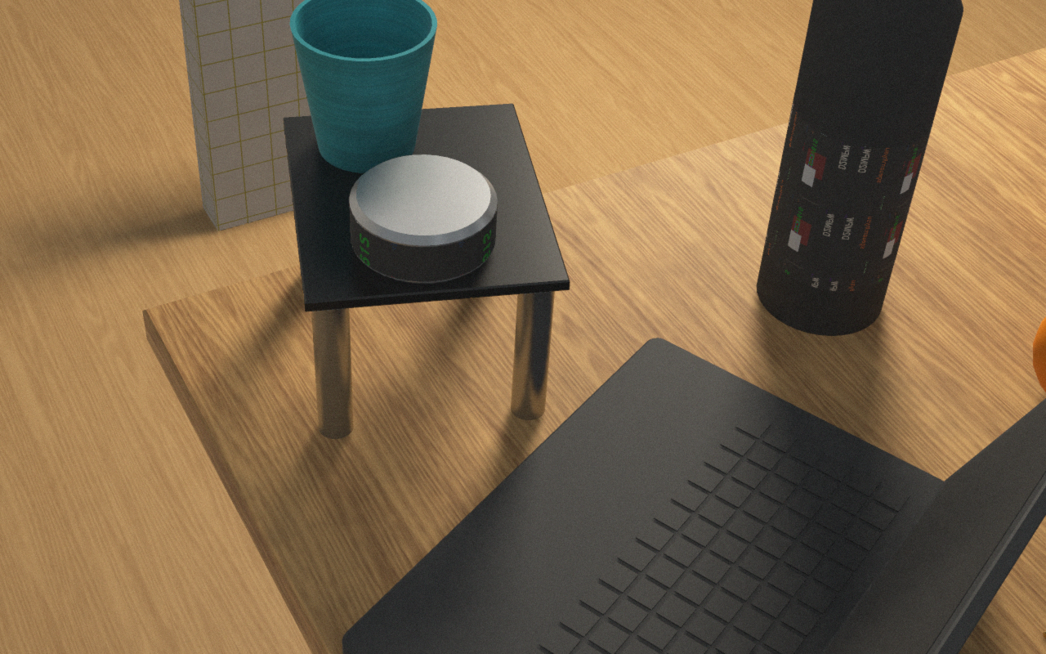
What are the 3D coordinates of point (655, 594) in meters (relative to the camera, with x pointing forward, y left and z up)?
(0.834, -0.074, -0.148)

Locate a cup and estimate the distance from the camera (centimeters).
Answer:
[364,91], 88.2 centimeters

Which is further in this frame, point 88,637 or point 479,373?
point 88,637

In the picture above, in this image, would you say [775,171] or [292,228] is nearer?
[775,171]

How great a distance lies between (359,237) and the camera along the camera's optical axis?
33.58 inches

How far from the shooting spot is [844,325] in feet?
3.337

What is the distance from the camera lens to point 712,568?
2.787ft

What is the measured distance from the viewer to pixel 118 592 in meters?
1.793

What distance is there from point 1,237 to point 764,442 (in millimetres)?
1655

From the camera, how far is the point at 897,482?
0.907m

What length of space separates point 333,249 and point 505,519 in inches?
7.31

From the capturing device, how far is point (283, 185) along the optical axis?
7.595 feet

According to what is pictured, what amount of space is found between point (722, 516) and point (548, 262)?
180 millimetres

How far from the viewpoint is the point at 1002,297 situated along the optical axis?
41.81 inches

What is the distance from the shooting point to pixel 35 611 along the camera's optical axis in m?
1.767

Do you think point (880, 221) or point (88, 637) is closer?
point (880, 221)

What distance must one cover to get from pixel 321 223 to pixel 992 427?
444 mm

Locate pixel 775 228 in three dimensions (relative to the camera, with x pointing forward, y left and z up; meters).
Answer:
(1.003, -0.168, 0.066)
